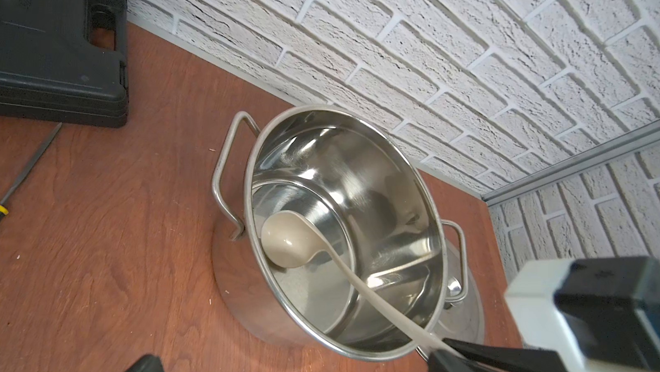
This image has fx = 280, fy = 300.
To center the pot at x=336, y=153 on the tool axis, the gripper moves 2.2 inches right and 1.3 inches down.
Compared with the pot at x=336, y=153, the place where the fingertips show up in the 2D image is lower.
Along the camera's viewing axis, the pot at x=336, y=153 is 15.7 inches out.
